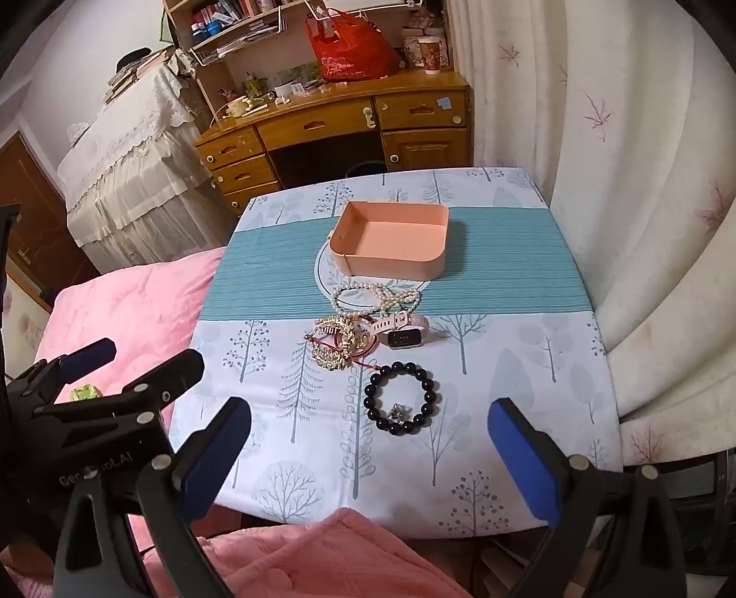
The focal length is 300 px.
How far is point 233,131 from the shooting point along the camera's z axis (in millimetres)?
1004

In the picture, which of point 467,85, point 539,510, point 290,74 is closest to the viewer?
point 539,510

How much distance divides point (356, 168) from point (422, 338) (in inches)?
52.04

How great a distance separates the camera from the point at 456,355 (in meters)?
0.354

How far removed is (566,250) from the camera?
0.409 meters

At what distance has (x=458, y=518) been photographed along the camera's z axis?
24.3 centimetres

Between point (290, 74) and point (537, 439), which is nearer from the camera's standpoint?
point (537, 439)

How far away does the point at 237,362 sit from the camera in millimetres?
414

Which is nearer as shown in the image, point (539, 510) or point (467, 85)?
point (539, 510)

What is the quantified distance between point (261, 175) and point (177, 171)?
43.7 cm

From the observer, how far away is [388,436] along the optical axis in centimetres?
31.5

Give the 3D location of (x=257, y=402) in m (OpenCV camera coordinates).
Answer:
(-0.154, 0.142, 0.370)

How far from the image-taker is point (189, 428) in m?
0.364

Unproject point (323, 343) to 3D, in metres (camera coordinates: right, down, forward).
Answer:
(-0.061, 0.060, 0.395)

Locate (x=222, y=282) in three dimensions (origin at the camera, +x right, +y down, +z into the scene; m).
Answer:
(-0.284, -0.035, 0.523)

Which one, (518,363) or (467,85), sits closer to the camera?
(518,363)

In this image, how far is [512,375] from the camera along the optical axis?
32.2 centimetres

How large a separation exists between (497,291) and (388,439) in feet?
0.828

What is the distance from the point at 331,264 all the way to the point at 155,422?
0.424 metres

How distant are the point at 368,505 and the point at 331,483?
0.052 m

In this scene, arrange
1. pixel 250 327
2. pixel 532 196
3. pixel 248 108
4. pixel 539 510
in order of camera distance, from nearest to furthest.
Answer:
pixel 539 510 → pixel 250 327 → pixel 532 196 → pixel 248 108

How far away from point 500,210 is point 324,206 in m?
0.349

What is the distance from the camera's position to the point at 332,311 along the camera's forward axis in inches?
17.00
